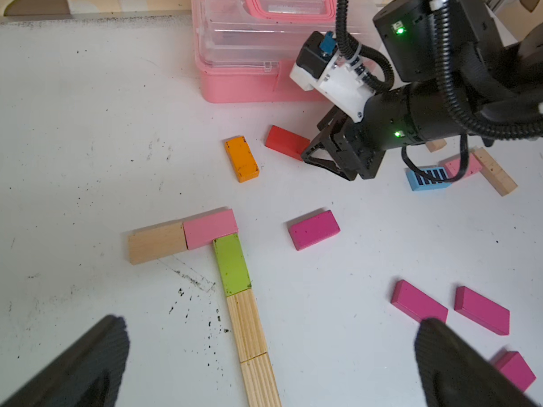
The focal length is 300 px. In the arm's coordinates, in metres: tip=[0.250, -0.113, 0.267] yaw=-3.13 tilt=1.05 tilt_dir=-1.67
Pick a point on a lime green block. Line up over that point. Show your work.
Lime green block: at (231, 264)
Where the gripper would land: (228, 356)
Error right in the picture ≈ -0.003 m
Error up in the picture ≈ 0.081 m
Picture right, in the arm's axes = (cos(yaw), sin(yaw)) = (cos(-3.13), sin(-3.13)) = (-1.000, -0.012)
Picture up, in the arm's axes = (-sin(yaw), cos(yaw)) = (0.012, -1.000)
Move = error right * picture right + error up * picture up = -0.003 * (-1.000, -0.012) + 0.081 * (0.012, -1.000) = (0.004, -0.081) m
Target = tip + move = (0.250, -0.113) + (0.004, -0.081) = (0.254, -0.194) m
Distance to move = sqrt(0.004^2 + (-0.081)^2) = 0.081 m
Lined up already (within 0.02 m)? 0.081 >= 0.02, so no
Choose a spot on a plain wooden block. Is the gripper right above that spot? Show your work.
Plain wooden block: at (156, 242)
Where the gripper would land: (228, 356)
Error right in the picture ≈ -0.088 m
Error up in the picture ≈ 0.101 m
Picture right, in the arm's axes = (cos(yaw), sin(yaw)) = (cos(-3.13), sin(-3.13)) = (-1.000, -0.012)
Picture up, in the arm's axes = (-sin(yaw), cos(yaw)) = (0.012, -1.000)
Move = error right * picture right + error up * picture up = -0.088 * (-1.000, -0.012) + 0.101 * (0.012, -1.000) = (0.089, -0.100) m
Target = tip + move = (0.250, -0.113) + (0.089, -0.100) = (0.339, -0.213) m
Distance to move = sqrt(0.089^2 + (-0.100)^2) = 0.134 m
Lined up (within 0.02 m)? 0.134 >= 0.02, so no
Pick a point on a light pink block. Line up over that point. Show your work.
Light pink block: at (210, 227)
Where the gripper would land: (228, 356)
Error right in the picture ≈ -0.031 m
Error up in the picture ≈ 0.119 m
Picture right, in the arm's axes = (cos(yaw), sin(yaw)) = (cos(-3.13), sin(-3.13)) = (-1.000, -0.012)
Picture up, in the arm's axes = (-sin(yaw), cos(yaw)) = (0.012, -1.000)
Move = error right * picture right + error up * picture up = -0.031 * (-1.000, -0.012) + 0.119 * (0.012, -1.000) = (0.032, -0.119) m
Target = tip + move = (0.250, -0.113) + (0.032, -0.119) = (0.282, -0.232) m
Distance to move = sqrt(0.032^2 + (-0.119)^2) = 0.123 m
Lined up already (within 0.02 m)? 0.123 >= 0.02, so no
